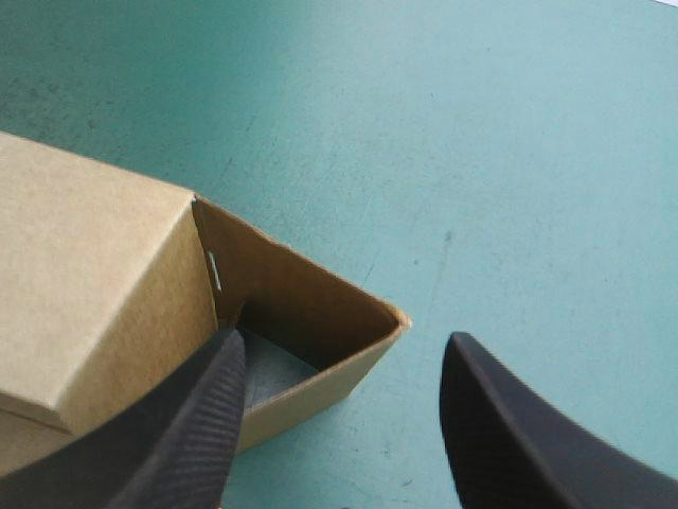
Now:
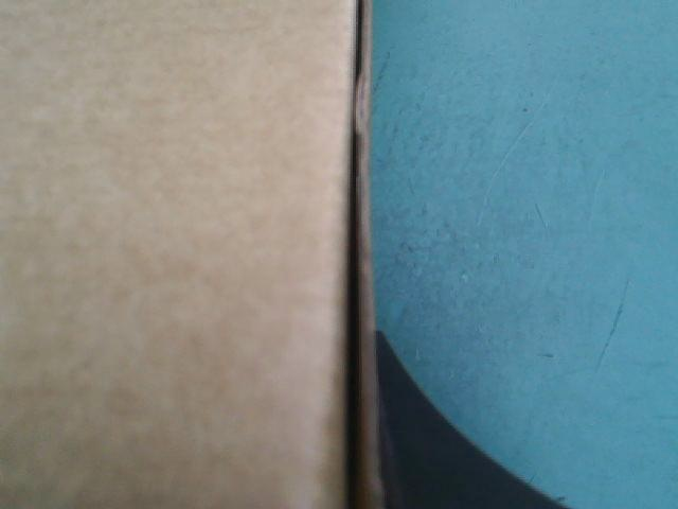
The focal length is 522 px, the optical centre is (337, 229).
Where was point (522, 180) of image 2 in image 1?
[329, 194]
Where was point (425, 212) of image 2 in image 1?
[271, 205]
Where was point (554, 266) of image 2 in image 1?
[340, 242]
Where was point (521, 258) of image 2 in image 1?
[323, 236]
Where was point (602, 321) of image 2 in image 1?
[361, 273]
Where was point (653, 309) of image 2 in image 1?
[388, 269]
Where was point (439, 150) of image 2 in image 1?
[283, 171]
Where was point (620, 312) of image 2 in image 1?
[371, 269]
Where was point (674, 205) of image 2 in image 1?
[406, 216]
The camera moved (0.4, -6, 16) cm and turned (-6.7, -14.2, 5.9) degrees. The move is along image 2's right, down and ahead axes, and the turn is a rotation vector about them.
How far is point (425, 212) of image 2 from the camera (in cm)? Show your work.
Same point in image 1: (271, 205)
Lens distortion: small
With the camera's turn undone = (271, 205) rotated by (6.7, 14.2, -5.9) degrees = (396, 143)
Parallax in y = 143 - 212 = -69 px
Pixels from centre = 143 - 229 = -86 px
Depth = (focal length · move down - pixels from centre · move ahead) / parallax = (522 · (-6) - (-86) · 16) / (-69) = (-3132 - (-1376)) / (-69) = -1756 / (-69) = 25.4 cm
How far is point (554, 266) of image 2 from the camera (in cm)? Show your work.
Same point in image 1: (340, 242)
Lens distortion: small
With the camera's turn undone = (340, 242) rotated by (6.7, 14.2, -5.9) degrees = (471, 173)
Parallax in y = 173 - 266 = -93 px
Pixels from centre = 173 - 229 = -56 px
Depth = (focal length · move down - pixels from centre · move ahead) / parallax = (522 · (-6) - (-56) · 16) / (-93) = (-3132 - (-896)) / (-93) = -2236 / (-93) = 24.0 cm
